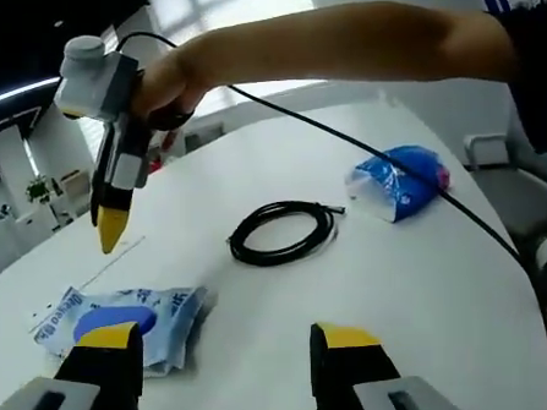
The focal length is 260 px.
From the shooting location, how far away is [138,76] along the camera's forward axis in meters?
0.188

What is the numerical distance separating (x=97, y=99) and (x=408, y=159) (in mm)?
354

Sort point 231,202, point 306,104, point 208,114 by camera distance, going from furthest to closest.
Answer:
point 208,114 > point 306,104 > point 231,202

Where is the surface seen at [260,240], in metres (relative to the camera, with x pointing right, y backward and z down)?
(-0.017, -0.335, 0.046)

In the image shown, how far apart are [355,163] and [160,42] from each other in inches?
118.48

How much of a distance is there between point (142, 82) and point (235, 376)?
25.1cm

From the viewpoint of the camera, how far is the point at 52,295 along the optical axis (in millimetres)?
306

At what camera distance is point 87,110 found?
0.166 meters

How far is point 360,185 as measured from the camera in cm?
32.7

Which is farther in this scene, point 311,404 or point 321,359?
point 311,404

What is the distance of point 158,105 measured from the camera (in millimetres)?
200

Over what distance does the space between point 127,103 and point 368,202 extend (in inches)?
11.58

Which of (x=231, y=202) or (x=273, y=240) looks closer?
(x=273, y=240)

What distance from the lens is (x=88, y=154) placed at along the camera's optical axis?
3.716m

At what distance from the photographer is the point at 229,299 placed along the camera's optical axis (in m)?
0.244

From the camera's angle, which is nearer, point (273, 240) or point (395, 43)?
point (395, 43)

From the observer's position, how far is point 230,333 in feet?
0.665

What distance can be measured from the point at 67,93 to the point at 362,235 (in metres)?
0.326

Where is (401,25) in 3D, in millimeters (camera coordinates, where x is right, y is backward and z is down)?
(118, -163, -151)

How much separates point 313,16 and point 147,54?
3314mm

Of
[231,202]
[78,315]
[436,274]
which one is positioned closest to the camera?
[436,274]

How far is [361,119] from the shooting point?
92.1 centimetres

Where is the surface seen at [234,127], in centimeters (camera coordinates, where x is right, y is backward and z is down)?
(-39.8, -263.0, -81.1)
